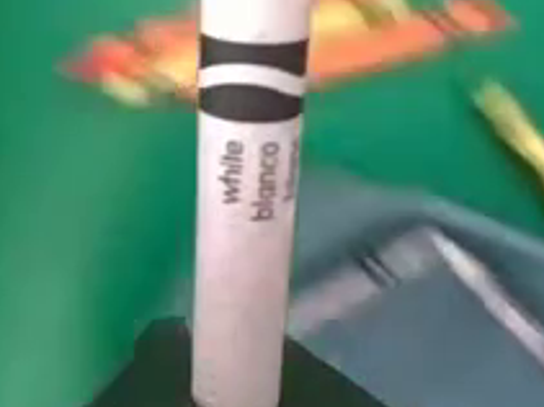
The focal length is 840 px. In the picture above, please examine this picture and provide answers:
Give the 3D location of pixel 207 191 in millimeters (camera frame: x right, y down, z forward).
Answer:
(-6, -1, 76)

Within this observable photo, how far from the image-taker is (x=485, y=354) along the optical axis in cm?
27.3

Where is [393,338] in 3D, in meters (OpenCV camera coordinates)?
(0.036, 0.041, 0.263)

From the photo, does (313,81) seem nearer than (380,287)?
Yes

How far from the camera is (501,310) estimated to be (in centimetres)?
27.1

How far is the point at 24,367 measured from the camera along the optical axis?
240mm

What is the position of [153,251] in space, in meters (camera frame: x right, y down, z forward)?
(-0.035, 0.014, 0.239)

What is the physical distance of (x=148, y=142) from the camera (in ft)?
0.750

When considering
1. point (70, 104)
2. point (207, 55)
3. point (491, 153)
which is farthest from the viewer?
point (491, 153)

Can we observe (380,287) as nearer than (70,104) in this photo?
No

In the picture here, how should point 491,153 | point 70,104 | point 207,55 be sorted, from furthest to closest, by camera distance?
1. point 491,153
2. point 70,104
3. point 207,55

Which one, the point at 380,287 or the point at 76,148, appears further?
the point at 380,287

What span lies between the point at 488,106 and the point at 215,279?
0.187 meters

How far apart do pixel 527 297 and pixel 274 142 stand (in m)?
0.215

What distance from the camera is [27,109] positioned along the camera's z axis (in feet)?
0.713

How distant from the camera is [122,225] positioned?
9.21 inches

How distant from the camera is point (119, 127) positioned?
0.739 feet

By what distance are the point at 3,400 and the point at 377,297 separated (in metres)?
0.117

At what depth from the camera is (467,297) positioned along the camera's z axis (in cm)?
26.6

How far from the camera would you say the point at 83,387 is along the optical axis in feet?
0.811

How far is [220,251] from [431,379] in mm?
208

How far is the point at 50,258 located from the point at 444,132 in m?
0.118

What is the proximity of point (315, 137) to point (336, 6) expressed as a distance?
3.7 centimetres
